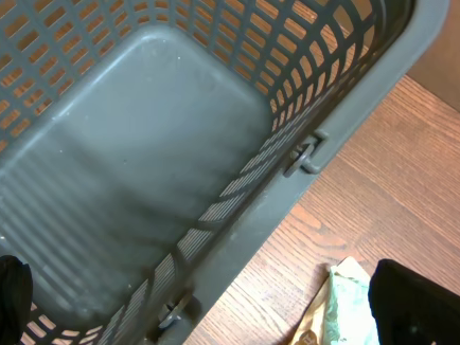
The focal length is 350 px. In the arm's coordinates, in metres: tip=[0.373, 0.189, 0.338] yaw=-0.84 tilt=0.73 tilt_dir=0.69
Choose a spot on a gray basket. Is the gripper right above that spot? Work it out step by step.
Gray basket: at (91, 100)
Going straight down, the gripper lands at: (185, 267)
Gap right in the image ≈ -0.121 m
Gap up in the image ≈ 0.197 m
Image right, in the arm's axes = (cos(yaw), sin(yaw)) = (cos(-0.84), sin(-0.84)) = (0.667, -0.745)
Image up, in the arm's axes = (-sin(yaw), cos(yaw)) = (0.745, 0.667)
Move = gap right * image right + gap up * image up = -0.121 * (0.667, -0.745) + 0.197 * (0.745, 0.667) = (0.066, 0.222) m
Target = tip + move = (0.373, 0.189) + (0.066, 0.222) = (0.439, 0.411) m
Distance to move = sqrt(0.066^2 + 0.222^2) = 0.232 m
Lined up (within 0.02 m)? 0.232 >= 0.02, so no
